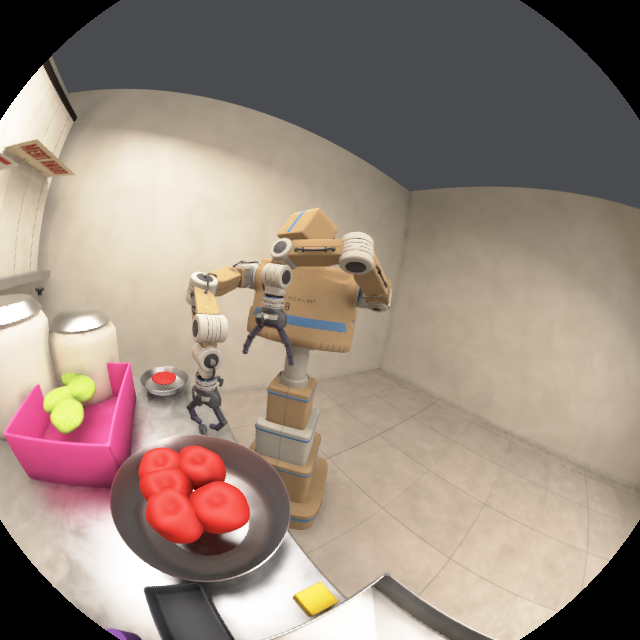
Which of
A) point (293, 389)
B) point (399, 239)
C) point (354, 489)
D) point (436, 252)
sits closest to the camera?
point (293, 389)

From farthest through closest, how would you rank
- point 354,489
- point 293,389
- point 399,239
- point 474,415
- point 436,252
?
1. point 399,239
2. point 436,252
3. point 474,415
4. point 354,489
5. point 293,389

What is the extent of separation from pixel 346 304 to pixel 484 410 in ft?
8.85

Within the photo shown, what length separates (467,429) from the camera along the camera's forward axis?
2.01 metres

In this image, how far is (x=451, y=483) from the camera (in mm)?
1258

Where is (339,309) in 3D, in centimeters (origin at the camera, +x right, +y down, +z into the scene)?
(7.0, -3.8, 81.3)

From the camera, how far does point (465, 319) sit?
2508 mm

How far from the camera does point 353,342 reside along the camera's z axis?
314.2 centimetres

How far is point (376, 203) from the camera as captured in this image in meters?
2.76

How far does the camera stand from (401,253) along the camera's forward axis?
10.844 ft

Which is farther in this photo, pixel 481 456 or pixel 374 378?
pixel 374 378

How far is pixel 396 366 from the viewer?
11.129 feet

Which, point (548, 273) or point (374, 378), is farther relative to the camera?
point (374, 378)

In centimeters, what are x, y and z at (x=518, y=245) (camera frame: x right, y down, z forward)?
(235.6, -88.4, 186.6)

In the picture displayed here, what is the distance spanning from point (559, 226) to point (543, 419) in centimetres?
221.9

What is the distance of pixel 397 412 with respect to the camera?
2.34 meters

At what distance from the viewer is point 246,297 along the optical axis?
6.931 ft

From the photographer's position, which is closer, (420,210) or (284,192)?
(284,192)

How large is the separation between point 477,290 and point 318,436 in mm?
2543

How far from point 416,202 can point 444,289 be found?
4.820ft

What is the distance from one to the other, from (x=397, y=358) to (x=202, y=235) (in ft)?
10.17

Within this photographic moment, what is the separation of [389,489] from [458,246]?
2.89 m

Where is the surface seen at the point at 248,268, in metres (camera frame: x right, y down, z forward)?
(-0.287, -0.207, 0.866)
